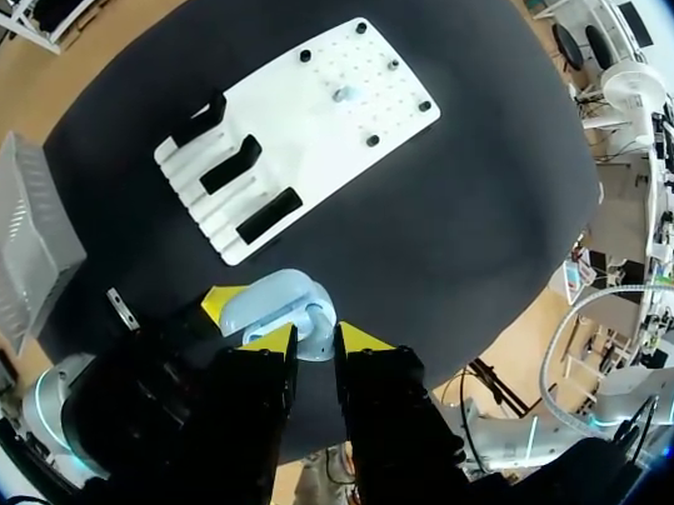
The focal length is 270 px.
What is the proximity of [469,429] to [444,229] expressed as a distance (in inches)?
16.41

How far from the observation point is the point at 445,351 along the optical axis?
0.344 meters

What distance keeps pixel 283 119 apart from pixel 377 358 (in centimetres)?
24.1

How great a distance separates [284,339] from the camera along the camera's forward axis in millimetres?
98

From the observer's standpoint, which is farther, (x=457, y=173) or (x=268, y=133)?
(x=457, y=173)

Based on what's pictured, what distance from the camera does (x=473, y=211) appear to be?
30.4 centimetres

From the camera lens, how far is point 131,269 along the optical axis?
0.816ft

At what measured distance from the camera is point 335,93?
236 millimetres

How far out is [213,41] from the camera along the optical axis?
0.209 meters

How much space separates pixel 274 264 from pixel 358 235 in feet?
0.310

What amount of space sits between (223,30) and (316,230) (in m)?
0.271

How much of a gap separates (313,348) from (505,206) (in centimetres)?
33.3

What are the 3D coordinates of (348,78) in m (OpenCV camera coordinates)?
(0.014, -0.188, 0.242)

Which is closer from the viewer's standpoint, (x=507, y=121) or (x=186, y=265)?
(x=186, y=265)

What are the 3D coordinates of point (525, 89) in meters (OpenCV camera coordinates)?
(0.309, -0.251, 0.282)

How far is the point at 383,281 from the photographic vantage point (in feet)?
0.988

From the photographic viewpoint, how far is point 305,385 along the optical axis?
0.315 metres

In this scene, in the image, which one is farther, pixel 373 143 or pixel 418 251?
pixel 418 251

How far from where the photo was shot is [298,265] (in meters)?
0.281

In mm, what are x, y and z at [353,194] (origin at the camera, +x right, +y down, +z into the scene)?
(17, -61, 274)

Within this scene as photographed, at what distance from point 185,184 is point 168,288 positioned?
0.122 meters
